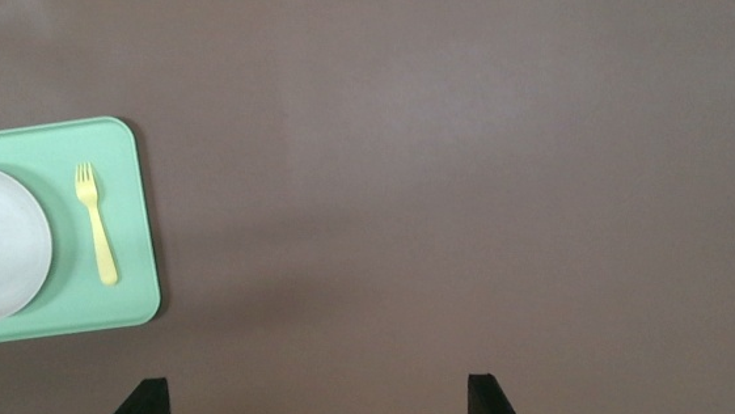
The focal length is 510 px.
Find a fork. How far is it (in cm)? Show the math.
Pixel: (85, 184)
Endpoints: (80, 164), (108, 284)
Span in pixels = √((108 − 80)² + (284 − 164)²) = 123 px
Actual span ≈ 15.6 cm
Depth = focal length × actual span ÷ span in pixels = 510 × 15.6 ÷ 123 = 64.7 cm
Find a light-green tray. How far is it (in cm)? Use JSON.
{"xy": [39, 156], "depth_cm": 63.3}
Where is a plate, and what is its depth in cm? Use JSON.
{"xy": [1, 229], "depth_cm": 63.7}
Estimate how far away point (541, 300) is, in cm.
64.3
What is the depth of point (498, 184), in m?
0.632
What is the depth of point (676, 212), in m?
0.631
